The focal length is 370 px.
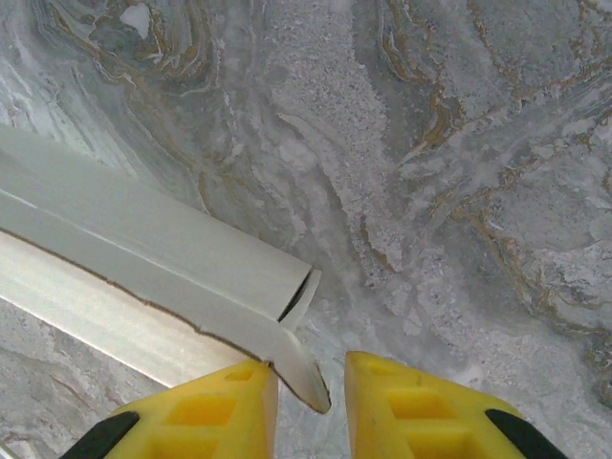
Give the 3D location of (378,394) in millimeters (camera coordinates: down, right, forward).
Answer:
(31, 13, 70)

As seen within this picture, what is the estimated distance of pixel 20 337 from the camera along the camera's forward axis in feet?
0.84

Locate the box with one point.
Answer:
(143,239)

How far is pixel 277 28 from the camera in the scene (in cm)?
22.5

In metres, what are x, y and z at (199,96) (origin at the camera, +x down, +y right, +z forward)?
(-0.084, -0.067, 0.232)

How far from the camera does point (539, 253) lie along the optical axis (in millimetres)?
217

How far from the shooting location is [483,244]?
22.0cm

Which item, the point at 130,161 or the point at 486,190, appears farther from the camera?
the point at 130,161

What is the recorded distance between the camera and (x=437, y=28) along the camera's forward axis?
0.21m

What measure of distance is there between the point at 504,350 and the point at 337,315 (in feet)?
0.34

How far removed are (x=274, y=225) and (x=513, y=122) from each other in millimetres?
152

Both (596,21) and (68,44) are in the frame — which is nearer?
(596,21)

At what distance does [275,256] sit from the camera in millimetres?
220

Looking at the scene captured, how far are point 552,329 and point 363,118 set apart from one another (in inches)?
6.60

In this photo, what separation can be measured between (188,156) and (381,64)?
13.0 cm

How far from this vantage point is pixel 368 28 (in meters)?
0.22

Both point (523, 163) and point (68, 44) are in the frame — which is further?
point (68, 44)

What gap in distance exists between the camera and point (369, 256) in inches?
8.95
